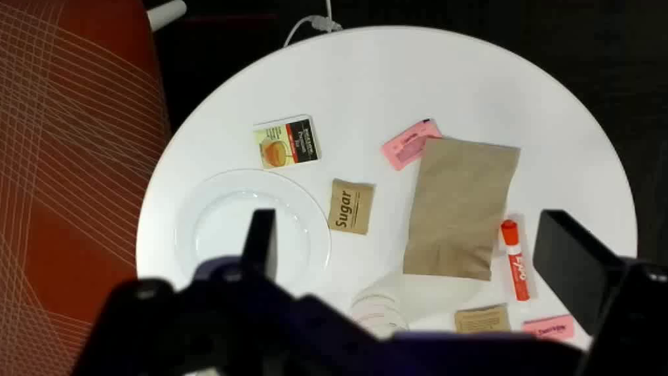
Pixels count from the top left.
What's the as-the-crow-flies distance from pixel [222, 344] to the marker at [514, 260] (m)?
0.521m
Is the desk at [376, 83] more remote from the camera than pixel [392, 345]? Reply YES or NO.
YES
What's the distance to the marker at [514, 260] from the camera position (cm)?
57.7cm
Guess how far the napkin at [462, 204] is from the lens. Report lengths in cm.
55.3cm
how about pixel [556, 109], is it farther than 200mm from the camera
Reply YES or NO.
YES
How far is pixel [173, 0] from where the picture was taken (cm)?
117.8cm
